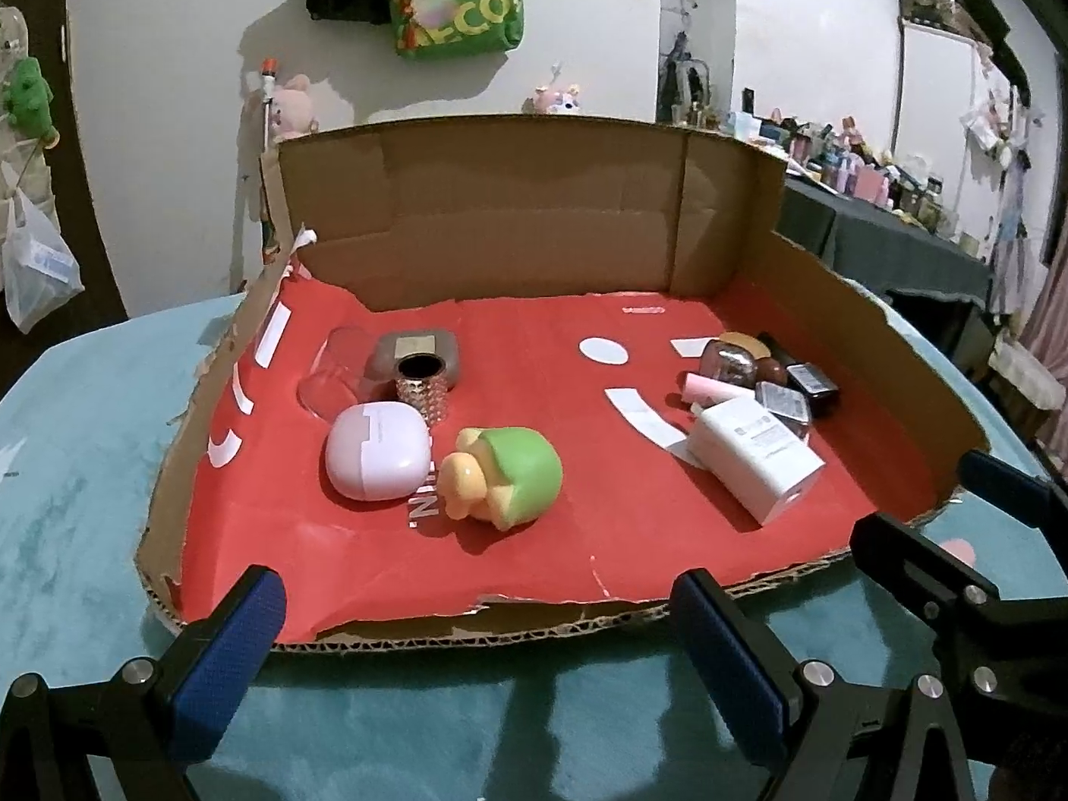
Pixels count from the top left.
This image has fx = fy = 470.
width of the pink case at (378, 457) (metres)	0.046
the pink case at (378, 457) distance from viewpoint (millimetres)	188
